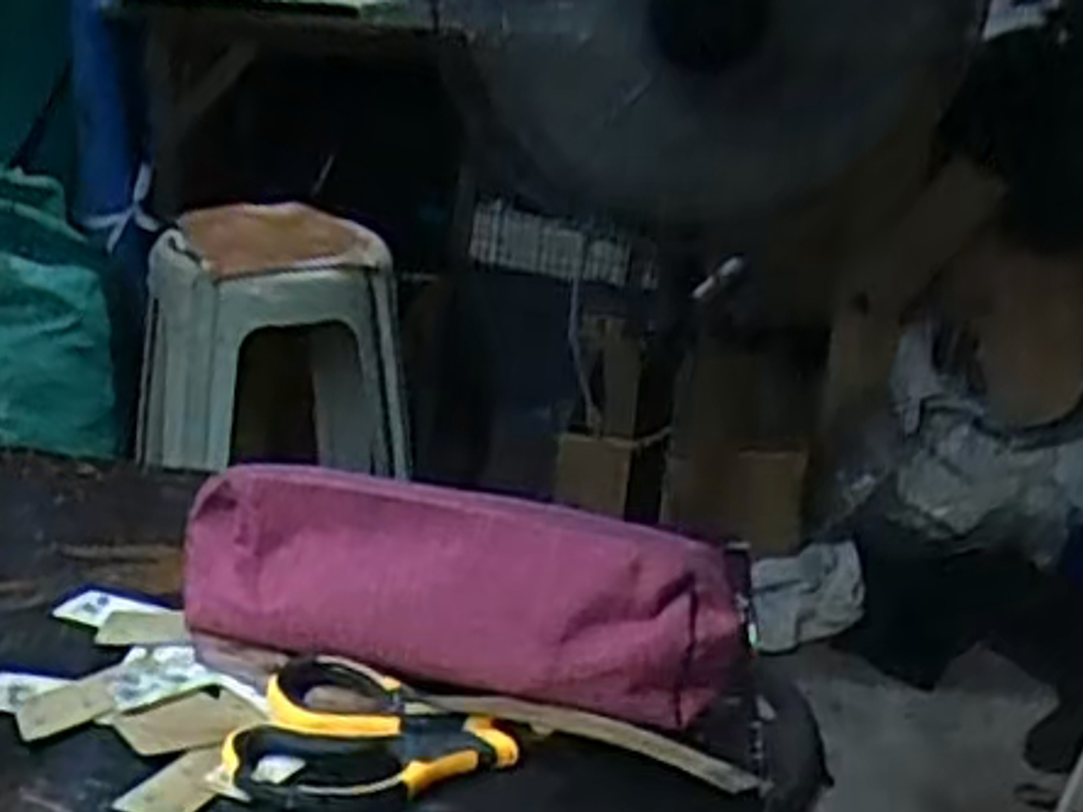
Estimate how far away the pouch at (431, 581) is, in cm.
57.5
